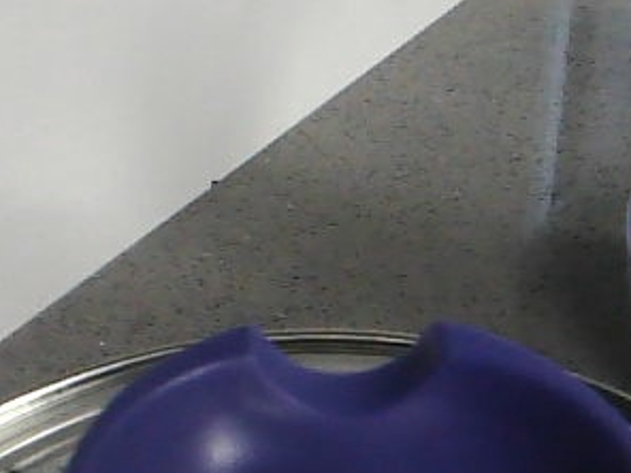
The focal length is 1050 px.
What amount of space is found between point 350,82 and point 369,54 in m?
0.021

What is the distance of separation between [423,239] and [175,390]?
1.167 feet

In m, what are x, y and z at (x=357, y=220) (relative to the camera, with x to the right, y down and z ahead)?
(0.019, -0.007, 0.483)

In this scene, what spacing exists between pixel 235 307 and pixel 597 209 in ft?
0.571

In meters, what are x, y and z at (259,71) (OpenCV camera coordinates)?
(-0.027, -0.079, 0.508)

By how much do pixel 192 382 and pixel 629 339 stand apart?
32.3 centimetres

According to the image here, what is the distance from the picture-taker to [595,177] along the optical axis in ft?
1.639

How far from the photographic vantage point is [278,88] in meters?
0.527

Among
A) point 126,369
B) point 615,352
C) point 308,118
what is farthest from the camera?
point 308,118

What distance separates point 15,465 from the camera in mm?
172

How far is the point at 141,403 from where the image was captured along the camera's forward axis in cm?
11.8

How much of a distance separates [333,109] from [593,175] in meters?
0.143

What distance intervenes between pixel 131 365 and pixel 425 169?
1.108 ft

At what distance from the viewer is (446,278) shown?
448 millimetres

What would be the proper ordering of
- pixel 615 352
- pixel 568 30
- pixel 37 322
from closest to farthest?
1. pixel 615 352
2. pixel 37 322
3. pixel 568 30

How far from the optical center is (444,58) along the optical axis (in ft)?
1.957

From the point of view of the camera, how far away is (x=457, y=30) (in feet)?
2.037

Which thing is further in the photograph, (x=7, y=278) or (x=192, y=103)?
(x=192, y=103)

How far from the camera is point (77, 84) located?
1.357 feet

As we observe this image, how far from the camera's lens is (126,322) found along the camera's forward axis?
435 millimetres

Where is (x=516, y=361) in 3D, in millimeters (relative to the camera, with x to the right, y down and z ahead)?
(25, 15, 127)

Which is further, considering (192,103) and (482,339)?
(192,103)
